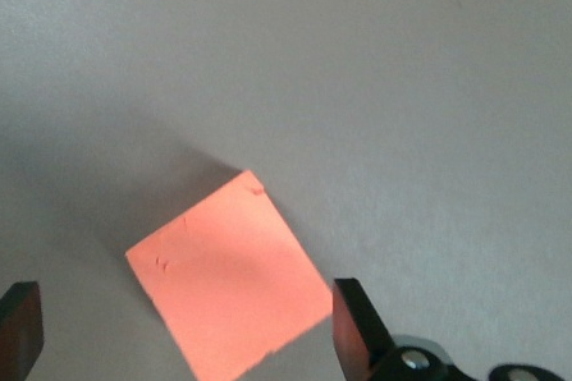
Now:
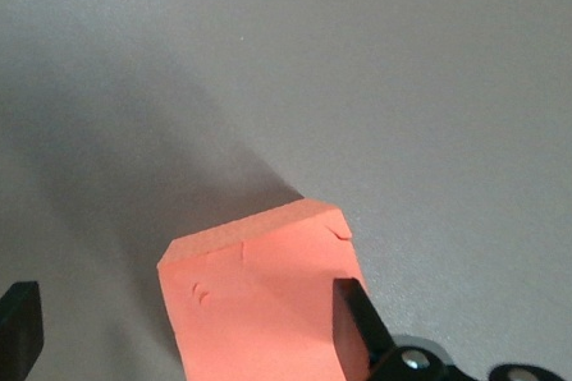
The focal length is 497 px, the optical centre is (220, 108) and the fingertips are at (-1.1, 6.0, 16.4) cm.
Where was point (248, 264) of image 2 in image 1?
[192, 231]
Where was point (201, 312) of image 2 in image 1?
[167, 278]
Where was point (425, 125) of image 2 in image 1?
[325, 85]
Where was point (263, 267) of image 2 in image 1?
[204, 231]
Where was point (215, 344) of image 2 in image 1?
[184, 299]
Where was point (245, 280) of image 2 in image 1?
[193, 245]
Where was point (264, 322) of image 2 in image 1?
[216, 272]
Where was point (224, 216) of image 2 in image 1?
[178, 203]
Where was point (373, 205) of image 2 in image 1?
[302, 161]
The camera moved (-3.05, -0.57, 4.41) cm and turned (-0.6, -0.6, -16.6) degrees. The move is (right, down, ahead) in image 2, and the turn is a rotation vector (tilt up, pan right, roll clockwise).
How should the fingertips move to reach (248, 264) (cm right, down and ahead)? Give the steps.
Match in image 1: (192, 231)
Lens distortion: small
Corrected for the turn = (192, 231) rotated by (0.6, 0.6, 16.6) degrees = (164, 213)
Shift in x = 164 - 248 = -84 px
Pixels from centre = 164 - 220 = -56 px
Depth = (focal length * move right - pixels from centre * move ahead) / shift = (497 * (-3.05) - (-56) * 4.41) / (-84) = (-1515.85 - (-246.96)) / (-84) = -1268.89 / (-84) = 15.1 cm
Right of the camera = (x - centre x) * depth / focal length = (248 - 220) * 15.1 / 497 = 0.9 cm
Down from the camera = (y - centre y) * depth / focal length = (264 - 108) * 15.1 / 497 = 4.7 cm
Offset = (right, down, depth) - fingertips = (0.9, 4.7, 15.1) - (-1.1, 6.0, 16.4) = (2.0, -1.3, -1.3) cm
Is that point where the fingertips would close? maybe
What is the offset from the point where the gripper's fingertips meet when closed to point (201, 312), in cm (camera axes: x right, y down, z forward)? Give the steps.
Match in image 1: (167, 278)
Lens distortion: small
Corrected for the turn = (167, 278) rotated by (0.6, 0.6, 16.6) degrees = (127, 251)
Shift in x = 127 - 201 = -74 px
Pixels from centre = 127 - 220 = -93 px
Depth = (focal length * move right - pixels from centre * move ahead) / shift = (497 * (-3.05) - (-93) * 4.41) / (-74) = (-1515.85 - (-410.13)) / (-74) = -1105.72 / (-74) = 14.9 cm
Right of the camera = (x - centre x) * depth / focal length = (201 - 220) * 14.9 / 497 = -0.6 cm
Down from the camera = (y - centre y) * depth / focal length = (312 - 108) * 14.9 / 497 = 6.1 cm
Offset = (right, down, depth) - fingertips = (-0.6, 6.1, 14.9) - (-1.1, 6.0, 16.4) = (0.5, 0.1, -1.5) cm
Is that point where the fingertips would close? yes
